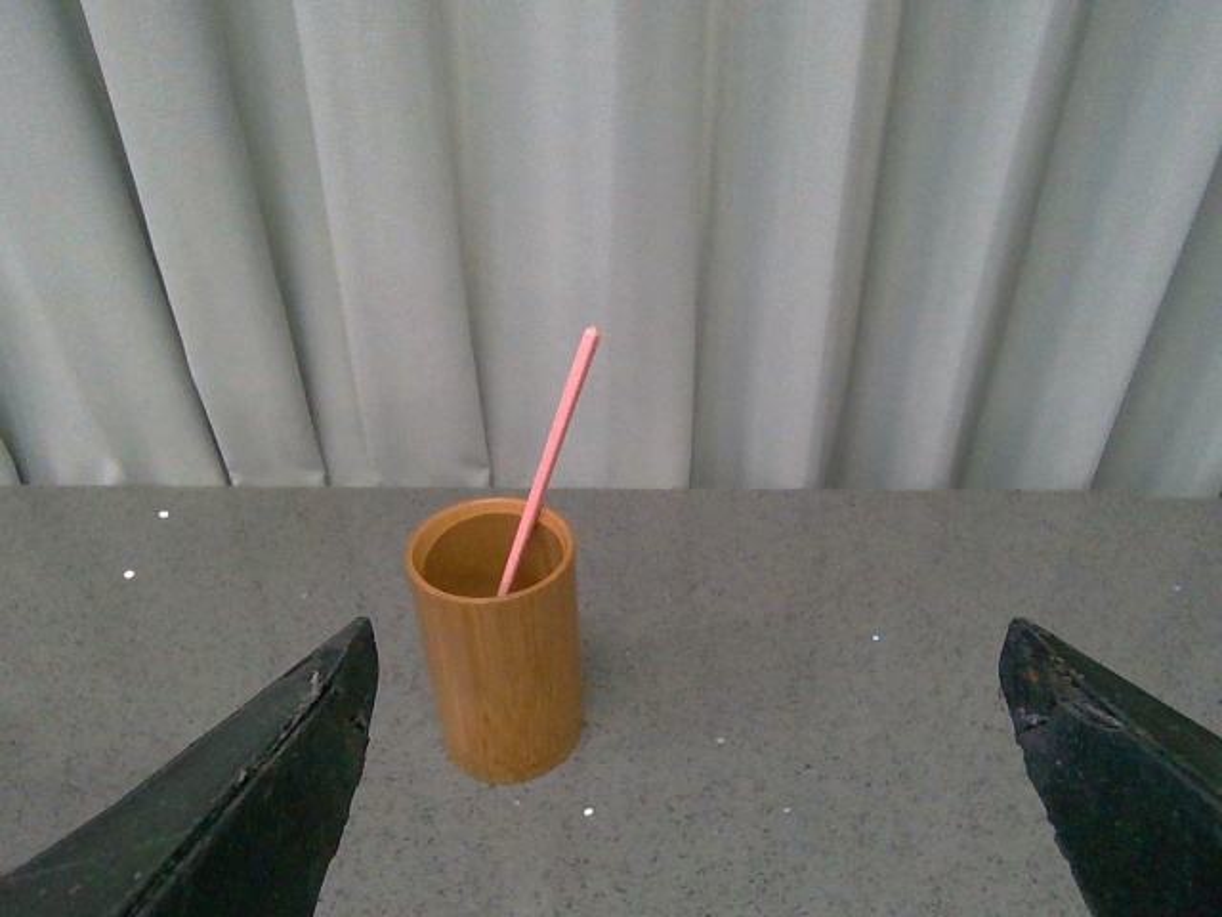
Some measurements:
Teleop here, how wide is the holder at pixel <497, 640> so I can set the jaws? Probably around 3.0 in.
